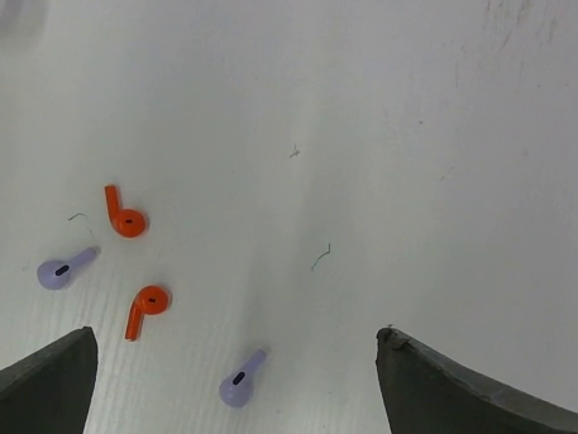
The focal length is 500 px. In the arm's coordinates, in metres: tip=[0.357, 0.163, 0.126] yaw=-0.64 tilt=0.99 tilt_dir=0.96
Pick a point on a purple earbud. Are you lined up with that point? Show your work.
Purple earbud: pixel (55, 273)
Going straight down, the gripper lands at: (244, 335)
Offset right in the picture: about -0.098 m
Offset up in the picture: about 0.031 m
Picture right, in the arm's axes = (cos(yaw), sin(yaw)) = (cos(-0.64), sin(-0.64)) = (0.802, -0.597)
Picture up, in the arm's axes = (-sin(yaw), cos(yaw)) = (0.597, 0.802)
Move = offset right * picture right + offset up * picture up = -0.098 * (0.802, -0.597) + 0.031 * (0.597, 0.802) = (-0.060, 0.083) m
Goal = tip + move = (0.357, 0.163) + (-0.060, 0.083) = (0.297, 0.246) m
Length of the move = sqrt((-0.060)^2 + 0.083^2) = 0.102 m
Lined up (within 0.02 m)? 0.102 >= 0.02, so no
